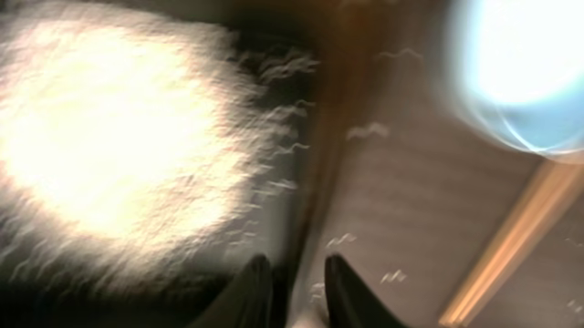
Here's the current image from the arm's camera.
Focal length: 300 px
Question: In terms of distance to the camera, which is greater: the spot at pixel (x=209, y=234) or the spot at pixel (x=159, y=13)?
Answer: the spot at pixel (x=209, y=234)

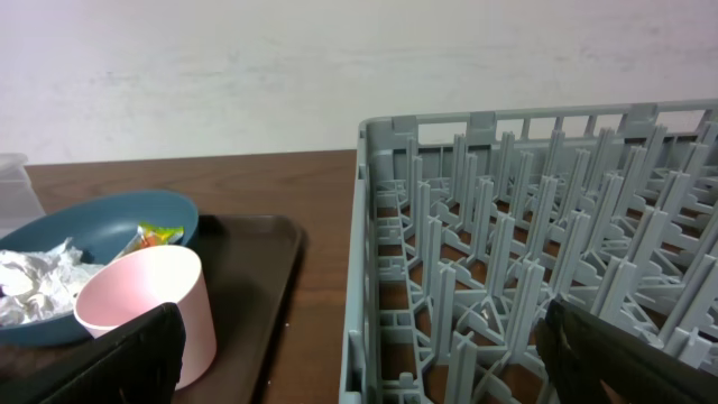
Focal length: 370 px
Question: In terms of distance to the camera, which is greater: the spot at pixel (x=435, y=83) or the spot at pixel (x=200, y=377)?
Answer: the spot at pixel (x=435, y=83)

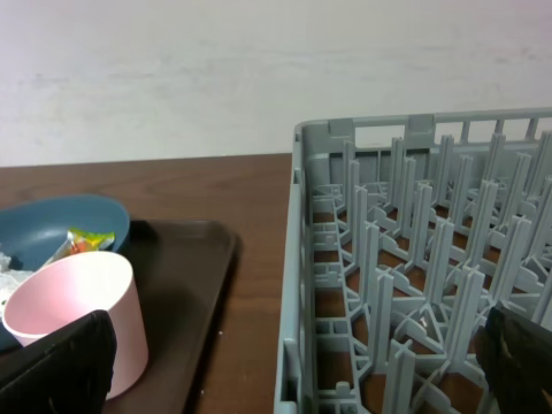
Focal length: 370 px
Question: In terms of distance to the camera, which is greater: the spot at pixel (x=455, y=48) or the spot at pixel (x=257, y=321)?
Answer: the spot at pixel (x=455, y=48)

